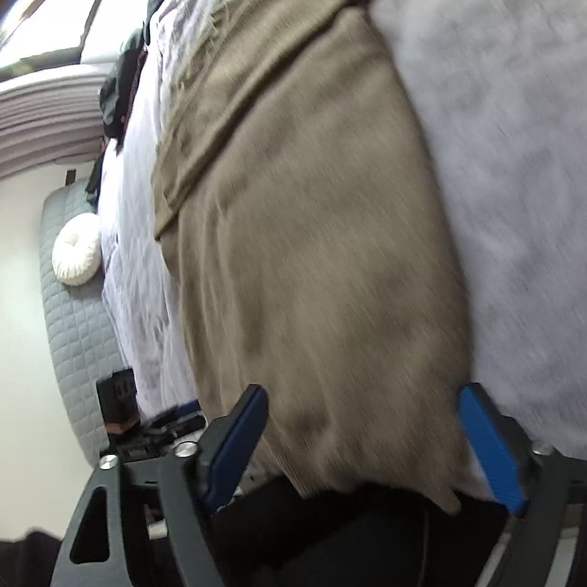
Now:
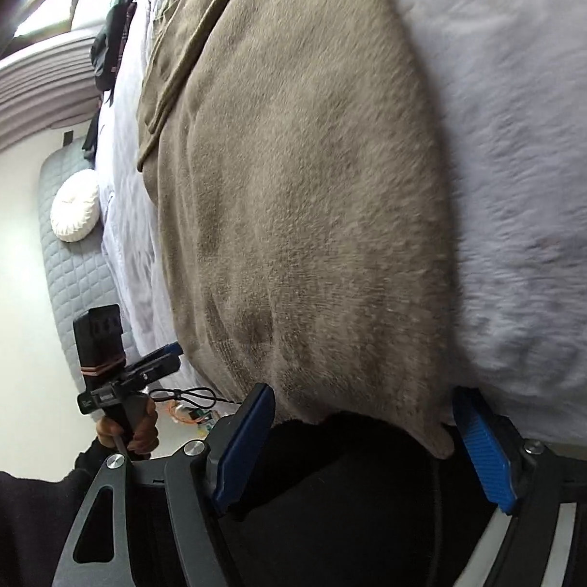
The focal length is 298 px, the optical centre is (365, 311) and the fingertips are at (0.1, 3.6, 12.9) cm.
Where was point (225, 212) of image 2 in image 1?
[269, 321]
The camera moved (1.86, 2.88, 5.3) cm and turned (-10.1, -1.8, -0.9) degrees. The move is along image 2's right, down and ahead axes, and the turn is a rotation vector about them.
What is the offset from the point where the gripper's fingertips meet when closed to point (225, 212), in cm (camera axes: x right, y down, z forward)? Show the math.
Match in image 1: (269, 321)
Lens distortion: too large to triangulate
Depth ≈ 15.7 cm
Right of the camera ≈ -8.4 cm
Down from the camera ≈ -5.9 cm
From the fingertips = (right, down, depth) - fingertips = (-8.4, -5.9, 15.7) - (0.1, 3.6, 12.9) = (-8.5, -9.5, 2.8) cm
Is that point where the fingertips would close? no
